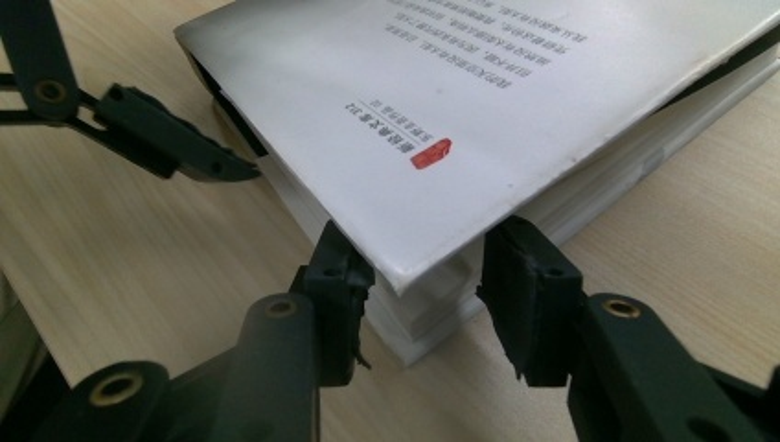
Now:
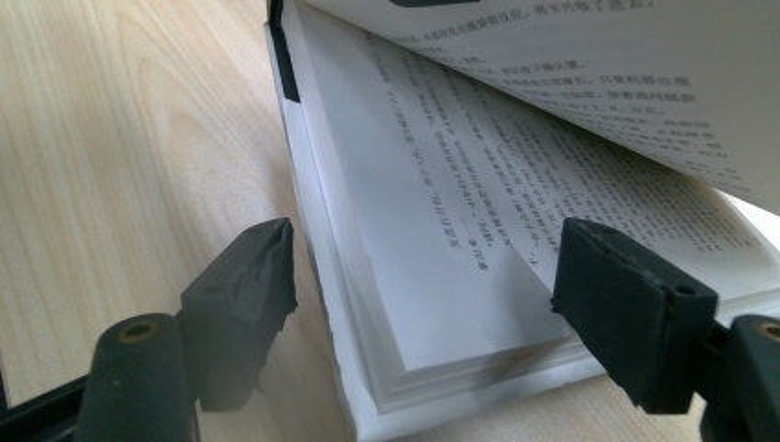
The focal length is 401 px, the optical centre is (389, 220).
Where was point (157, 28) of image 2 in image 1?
[90, 33]
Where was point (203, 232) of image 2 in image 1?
[180, 206]
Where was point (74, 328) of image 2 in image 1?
[97, 312]
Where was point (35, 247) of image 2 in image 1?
[48, 258]
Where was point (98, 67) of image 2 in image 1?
hidden
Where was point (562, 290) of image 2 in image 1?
on the gripper
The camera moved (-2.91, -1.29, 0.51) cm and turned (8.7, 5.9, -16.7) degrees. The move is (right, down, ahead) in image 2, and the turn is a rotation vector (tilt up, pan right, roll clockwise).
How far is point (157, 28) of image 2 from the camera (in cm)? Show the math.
In image 1: (90, 33)
Lens distortion: small
With the camera's turn undone = (90, 33) rotated by (-8.7, -5.9, 16.7) degrees = (107, 9)
Parallax in x = 107 - 157 = -50 px
Pixels from centre = 107 - 389 = -282 px
Depth = (focal length · move right - pixels from centre · move ahead) / parallax = (401 · (-2.91) - (-282) · 0.51) / (-50) = (-1166.91 - (-143.82)) / (-50) = -1023.09 / (-50) = 20.5 cm
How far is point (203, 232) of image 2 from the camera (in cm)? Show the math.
In image 1: (180, 206)
Lens distortion: small
With the camera's turn undone = (180, 206) rotated by (-8.7, -5.9, 16.7) degrees = (131, 198)
Parallax in x = 131 - 203 = -72 px
Pixels from centre = 131 - 389 = -258 px
Depth = (focal length · move right - pixels from centre · move ahead) / parallax = (401 · (-2.91) - (-258) · 0.51) / (-72) = (-1166.91 - (-131.58)) / (-72) = -1035.33 / (-72) = 14.4 cm
